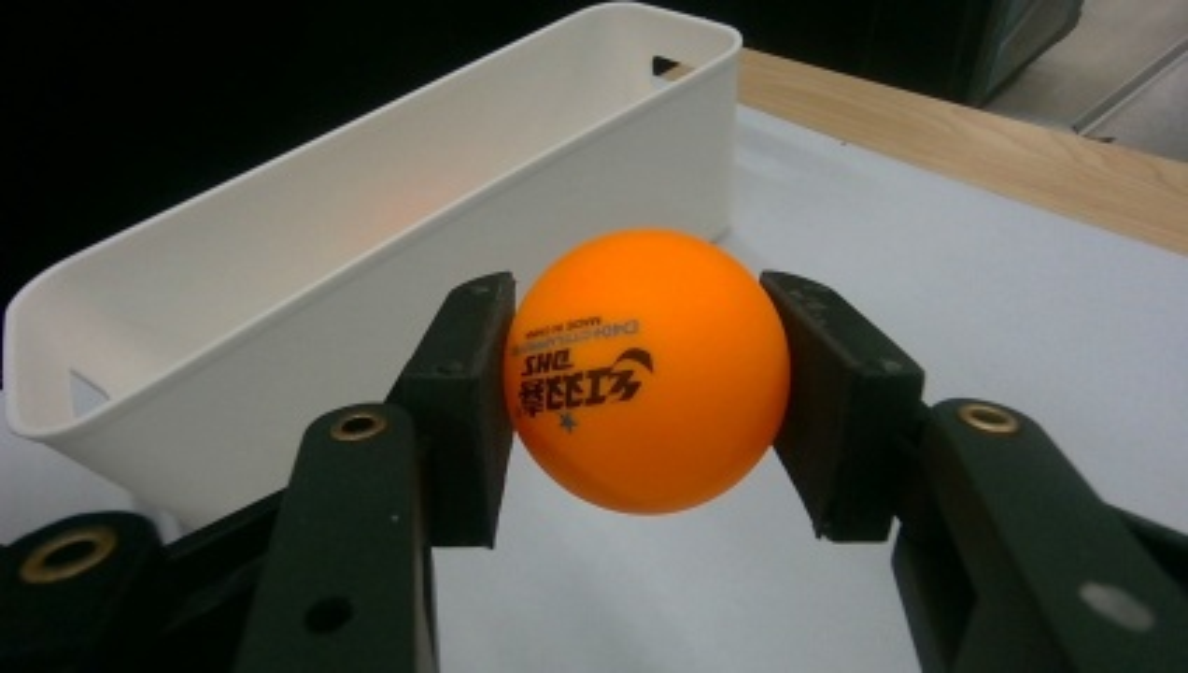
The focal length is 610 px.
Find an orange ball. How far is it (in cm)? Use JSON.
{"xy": [648, 363], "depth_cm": 7.7}
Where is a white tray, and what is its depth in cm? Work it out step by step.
Pixel: (304, 335)
Edges: (36, 439), (735, 102)
Size in the image = √((735 − 36)² + (439 − 102)²) = 776 px
True size ≈ 25.8 cm
Distance = focal length × true size ÷ size in the image = 610 × 25.8 ÷ 776 = 20.3 cm
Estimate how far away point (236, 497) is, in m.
0.206
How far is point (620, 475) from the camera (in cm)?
8.1
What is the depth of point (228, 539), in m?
0.067
